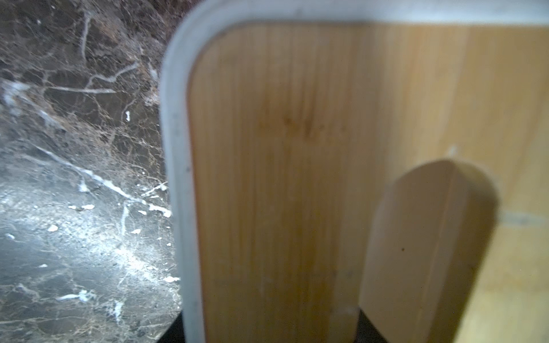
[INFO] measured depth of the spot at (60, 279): 20 centimetres.
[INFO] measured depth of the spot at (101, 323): 23 centimetres.
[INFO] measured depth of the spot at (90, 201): 20 centimetres.
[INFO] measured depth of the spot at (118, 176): 21 centimetres.
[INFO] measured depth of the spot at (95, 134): 19 centimetres.
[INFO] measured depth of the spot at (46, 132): 17 centimetres.
